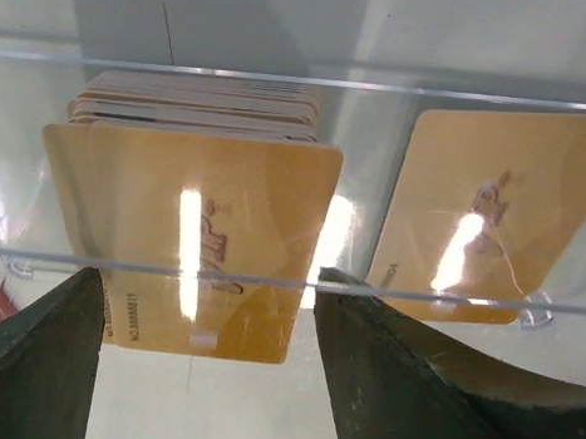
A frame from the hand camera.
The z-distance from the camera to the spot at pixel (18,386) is 77 mm.
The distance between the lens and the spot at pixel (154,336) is 161 mm.
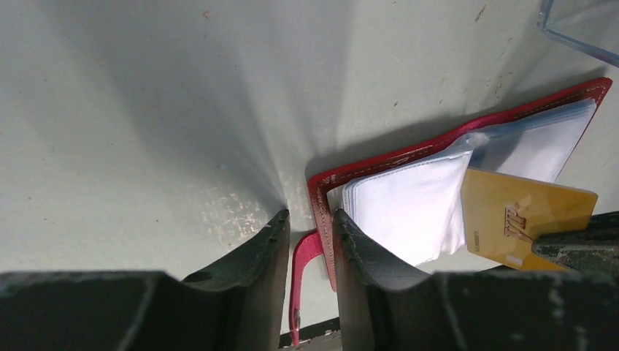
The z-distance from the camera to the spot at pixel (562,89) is 151 mm.
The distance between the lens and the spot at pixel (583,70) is 147 mm.
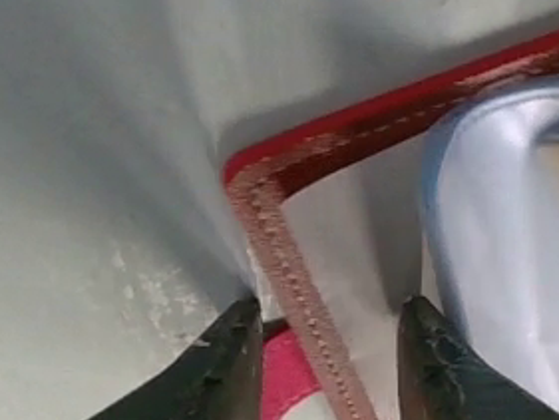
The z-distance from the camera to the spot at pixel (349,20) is 114 mm.
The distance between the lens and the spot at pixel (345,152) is 130 mm.
